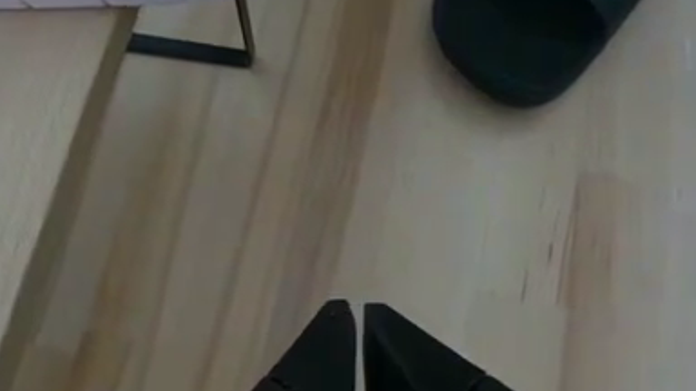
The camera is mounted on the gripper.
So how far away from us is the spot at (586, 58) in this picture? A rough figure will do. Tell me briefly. Around 32 centimetres.
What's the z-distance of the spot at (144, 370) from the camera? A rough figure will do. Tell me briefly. 28 centimetres or so.
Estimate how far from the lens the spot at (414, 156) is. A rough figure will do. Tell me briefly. I'd estimate 32 centimetres.
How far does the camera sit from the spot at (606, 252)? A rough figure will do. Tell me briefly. Maybe 30 centimetres.
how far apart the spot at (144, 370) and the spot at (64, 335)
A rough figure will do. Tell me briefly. I get 5 centimetres.
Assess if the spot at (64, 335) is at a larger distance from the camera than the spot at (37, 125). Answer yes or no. yes
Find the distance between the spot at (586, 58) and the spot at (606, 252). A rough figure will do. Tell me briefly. Roughly 10 centimetres.
